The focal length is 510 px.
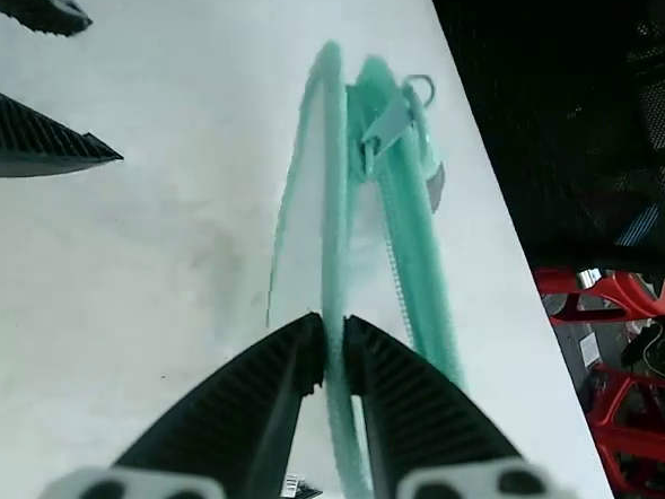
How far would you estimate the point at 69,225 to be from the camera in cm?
29.9

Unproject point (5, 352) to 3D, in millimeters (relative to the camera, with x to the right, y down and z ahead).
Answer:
(-175, 55, 278)

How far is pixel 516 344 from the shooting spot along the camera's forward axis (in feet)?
1.66

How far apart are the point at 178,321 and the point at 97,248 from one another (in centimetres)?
6.5

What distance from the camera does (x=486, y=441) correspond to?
8.8 centimetres

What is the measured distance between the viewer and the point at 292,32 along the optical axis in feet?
1.25

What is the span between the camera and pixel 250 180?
359mm

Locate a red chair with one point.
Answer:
(619, 392)

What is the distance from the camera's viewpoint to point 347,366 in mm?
132

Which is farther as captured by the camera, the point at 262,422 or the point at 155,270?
the point at 155,270

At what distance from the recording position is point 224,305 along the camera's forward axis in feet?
1.13

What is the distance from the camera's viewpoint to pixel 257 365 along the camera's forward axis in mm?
112

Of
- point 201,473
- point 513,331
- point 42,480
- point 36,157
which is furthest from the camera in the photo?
point 513,331

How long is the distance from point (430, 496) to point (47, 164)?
0.548 ft

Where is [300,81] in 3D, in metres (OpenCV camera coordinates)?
(-0.023, -0.125, 0.382)

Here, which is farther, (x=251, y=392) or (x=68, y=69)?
(x=68, y=69)

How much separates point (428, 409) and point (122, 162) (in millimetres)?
275

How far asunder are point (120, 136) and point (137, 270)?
0.08 m
